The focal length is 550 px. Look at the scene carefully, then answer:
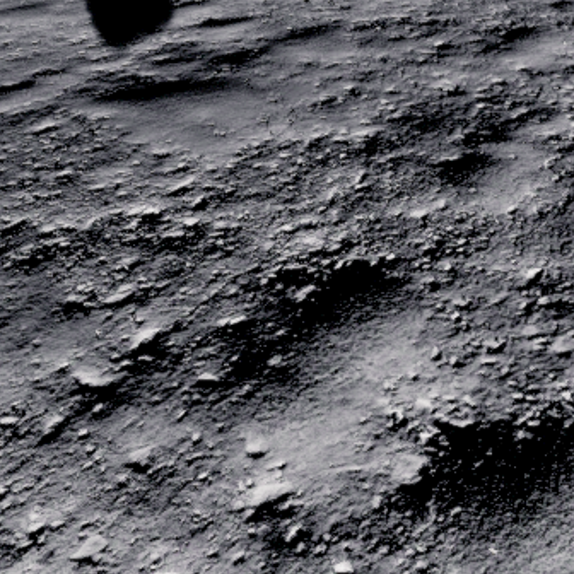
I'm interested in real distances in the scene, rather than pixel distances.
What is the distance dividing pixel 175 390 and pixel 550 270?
174 centimetres

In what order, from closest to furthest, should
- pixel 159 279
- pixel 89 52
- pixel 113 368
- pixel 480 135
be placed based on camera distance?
pixel 113 368
pixel 159 279
pixel 480 135
pixel 89 52

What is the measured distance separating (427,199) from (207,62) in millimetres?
3115

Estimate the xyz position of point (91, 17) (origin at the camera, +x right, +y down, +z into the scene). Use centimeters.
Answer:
(-230, -326, 674)

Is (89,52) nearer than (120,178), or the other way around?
(120,178)

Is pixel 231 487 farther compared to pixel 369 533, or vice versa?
pixel 231 487

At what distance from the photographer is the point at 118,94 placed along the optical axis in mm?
4782

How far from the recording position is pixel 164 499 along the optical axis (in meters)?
1.93

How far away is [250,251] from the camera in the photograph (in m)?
2.88

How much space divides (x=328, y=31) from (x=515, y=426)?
4.88 meters

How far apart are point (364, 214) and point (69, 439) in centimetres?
174

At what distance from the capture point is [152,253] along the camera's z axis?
2990mm

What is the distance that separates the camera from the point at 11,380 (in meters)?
2.45

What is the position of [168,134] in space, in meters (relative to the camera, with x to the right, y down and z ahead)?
(-0.84, -1.14, 4.10)

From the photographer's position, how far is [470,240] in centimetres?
269

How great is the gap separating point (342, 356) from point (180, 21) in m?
5.45

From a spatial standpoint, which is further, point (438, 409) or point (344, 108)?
point (344, 108)

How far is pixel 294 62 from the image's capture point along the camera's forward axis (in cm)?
496

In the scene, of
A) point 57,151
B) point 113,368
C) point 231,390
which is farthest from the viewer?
point 57,151

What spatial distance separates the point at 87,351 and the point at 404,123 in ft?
8.39

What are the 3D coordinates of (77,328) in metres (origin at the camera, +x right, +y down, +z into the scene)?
(-0.90, 0.17, 2.63)

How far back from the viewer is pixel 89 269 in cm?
296

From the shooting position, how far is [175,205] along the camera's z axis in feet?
10.9
